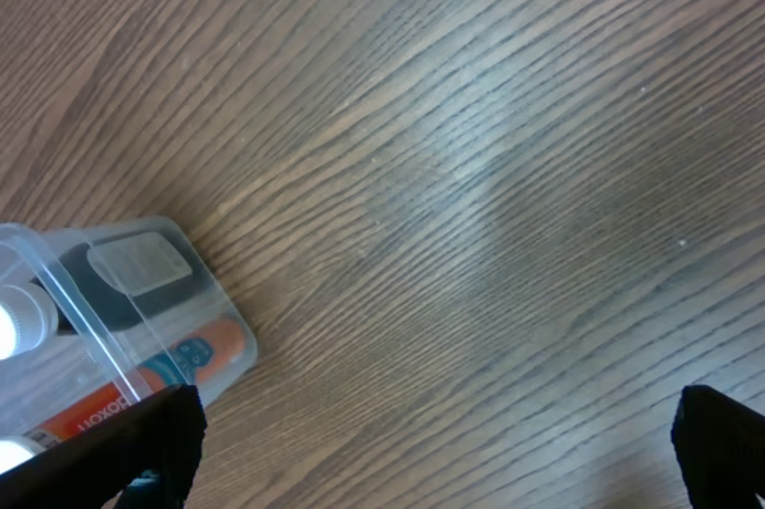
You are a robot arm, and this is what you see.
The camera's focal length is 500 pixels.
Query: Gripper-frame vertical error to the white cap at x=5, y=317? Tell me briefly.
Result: It's 5 cm down.
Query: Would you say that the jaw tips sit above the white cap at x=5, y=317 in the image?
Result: No.
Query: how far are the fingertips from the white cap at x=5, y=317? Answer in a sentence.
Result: Right now, the white cap at x=5, y=317 is 21 cm from the gripper tips.
